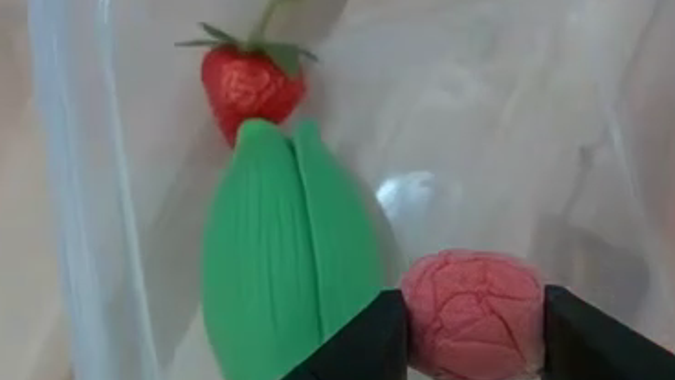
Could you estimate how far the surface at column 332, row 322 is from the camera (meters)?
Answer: 0.152 m
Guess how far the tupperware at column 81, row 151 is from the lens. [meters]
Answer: 0.148 m
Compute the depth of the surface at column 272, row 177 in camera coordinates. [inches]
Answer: 6.6 in
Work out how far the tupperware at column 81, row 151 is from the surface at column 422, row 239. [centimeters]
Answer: 10.1 cm
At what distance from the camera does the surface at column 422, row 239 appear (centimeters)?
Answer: 19.3 cm
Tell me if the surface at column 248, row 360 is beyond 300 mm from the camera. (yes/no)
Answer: No
